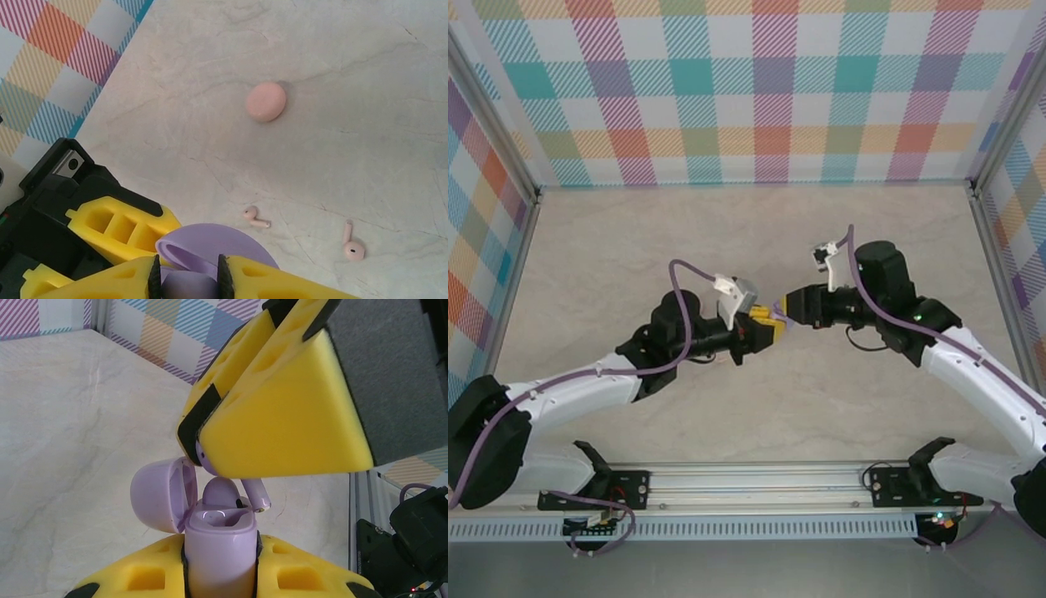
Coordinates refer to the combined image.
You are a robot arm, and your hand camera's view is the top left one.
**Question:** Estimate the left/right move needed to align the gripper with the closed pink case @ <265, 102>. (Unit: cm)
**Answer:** Approximately 9 cm right.

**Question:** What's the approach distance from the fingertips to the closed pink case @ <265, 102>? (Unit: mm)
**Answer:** Close to 292 mm.

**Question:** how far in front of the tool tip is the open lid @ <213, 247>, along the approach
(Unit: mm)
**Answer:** Close to 10 mm.

